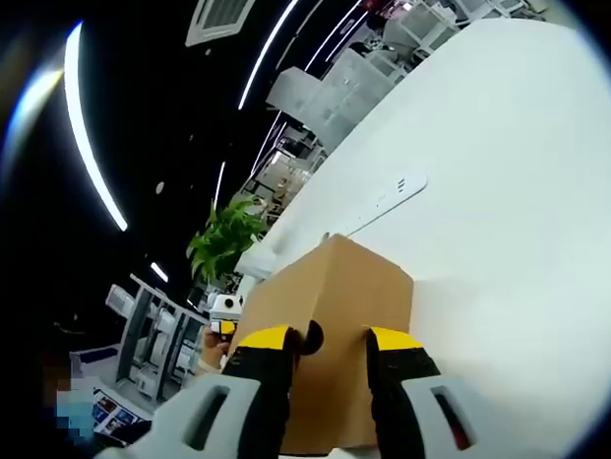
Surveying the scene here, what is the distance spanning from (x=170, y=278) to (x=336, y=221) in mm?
4781

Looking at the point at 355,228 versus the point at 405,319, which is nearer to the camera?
the point at 405,319

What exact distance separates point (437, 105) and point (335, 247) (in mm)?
339

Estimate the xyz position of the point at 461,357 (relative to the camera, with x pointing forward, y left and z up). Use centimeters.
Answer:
(8.9, -10.3, -8.6)

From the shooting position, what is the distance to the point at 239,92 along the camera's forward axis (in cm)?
345.4

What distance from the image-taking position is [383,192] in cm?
30.5

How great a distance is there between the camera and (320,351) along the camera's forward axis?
96 mm

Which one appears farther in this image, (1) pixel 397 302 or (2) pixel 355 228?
(2) pixel 355 228

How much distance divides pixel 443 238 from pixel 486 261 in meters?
0.055

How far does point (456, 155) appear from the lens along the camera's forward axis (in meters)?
0.183

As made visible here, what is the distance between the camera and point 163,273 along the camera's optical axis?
358.7 cm

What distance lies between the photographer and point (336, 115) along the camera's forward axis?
841 mm

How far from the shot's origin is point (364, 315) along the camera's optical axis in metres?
0.114

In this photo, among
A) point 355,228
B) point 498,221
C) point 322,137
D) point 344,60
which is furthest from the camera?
point 322,137

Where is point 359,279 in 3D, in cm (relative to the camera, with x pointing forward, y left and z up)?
(12.2, -3.3, -3.1)

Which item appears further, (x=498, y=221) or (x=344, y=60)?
(x=344, y=60)

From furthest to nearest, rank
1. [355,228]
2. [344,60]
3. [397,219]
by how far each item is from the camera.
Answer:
[344,60], [355,228], [397,219]

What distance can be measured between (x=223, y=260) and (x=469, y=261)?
0.743 metres

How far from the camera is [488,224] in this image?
4.64 inches

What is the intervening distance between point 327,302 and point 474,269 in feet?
0.381

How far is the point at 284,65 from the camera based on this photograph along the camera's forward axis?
4.075m

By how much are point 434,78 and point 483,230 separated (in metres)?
0.423

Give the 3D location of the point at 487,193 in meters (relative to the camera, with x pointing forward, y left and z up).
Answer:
(0.127, -0.158, 0.034)
